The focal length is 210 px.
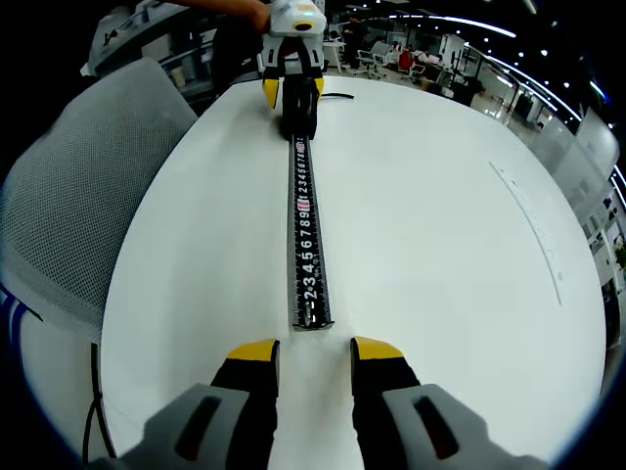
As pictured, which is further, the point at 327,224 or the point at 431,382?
the point at 327,224

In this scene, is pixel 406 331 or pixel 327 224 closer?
pixel 406 331

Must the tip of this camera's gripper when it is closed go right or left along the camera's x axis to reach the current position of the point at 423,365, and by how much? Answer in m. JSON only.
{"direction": "right", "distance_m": 0.075}

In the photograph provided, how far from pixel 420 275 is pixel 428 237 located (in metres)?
0.044

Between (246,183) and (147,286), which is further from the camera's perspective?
(246,183)

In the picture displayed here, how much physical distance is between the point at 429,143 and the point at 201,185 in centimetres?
34.4

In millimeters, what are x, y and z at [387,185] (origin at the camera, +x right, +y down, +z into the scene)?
(78, -62, 213)

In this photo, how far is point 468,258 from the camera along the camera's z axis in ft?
0.549

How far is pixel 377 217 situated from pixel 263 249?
0.349 feet

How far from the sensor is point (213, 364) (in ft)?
0.380

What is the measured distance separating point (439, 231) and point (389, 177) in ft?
0.276

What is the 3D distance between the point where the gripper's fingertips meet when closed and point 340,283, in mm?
44

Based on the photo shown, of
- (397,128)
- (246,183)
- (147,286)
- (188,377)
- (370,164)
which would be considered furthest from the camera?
(397,128)

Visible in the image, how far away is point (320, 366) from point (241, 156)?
24.5 cm

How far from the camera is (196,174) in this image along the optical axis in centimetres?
21.8

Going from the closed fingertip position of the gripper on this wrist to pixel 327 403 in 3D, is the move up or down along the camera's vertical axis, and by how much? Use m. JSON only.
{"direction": "down", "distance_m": 0.046}

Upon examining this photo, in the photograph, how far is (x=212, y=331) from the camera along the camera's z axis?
0.422 ft

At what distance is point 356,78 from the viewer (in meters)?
0.489

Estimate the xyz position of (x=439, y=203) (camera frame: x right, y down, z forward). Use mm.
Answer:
(140, -45, 205)

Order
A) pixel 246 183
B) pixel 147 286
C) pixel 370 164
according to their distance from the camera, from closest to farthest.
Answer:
1. pixel 147 286
2. pixel 246 183
3. pixel 370 164

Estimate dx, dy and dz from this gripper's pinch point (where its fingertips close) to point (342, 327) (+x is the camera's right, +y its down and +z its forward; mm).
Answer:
(14, -2, 11)

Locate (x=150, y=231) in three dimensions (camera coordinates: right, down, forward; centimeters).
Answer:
(-18.2, -1.2, 17.2)

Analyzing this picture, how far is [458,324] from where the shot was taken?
0.441 feet

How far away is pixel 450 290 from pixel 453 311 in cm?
2.0

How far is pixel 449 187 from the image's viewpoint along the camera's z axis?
0.726ft

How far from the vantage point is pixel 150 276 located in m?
0.146

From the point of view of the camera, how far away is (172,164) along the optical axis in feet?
0.768
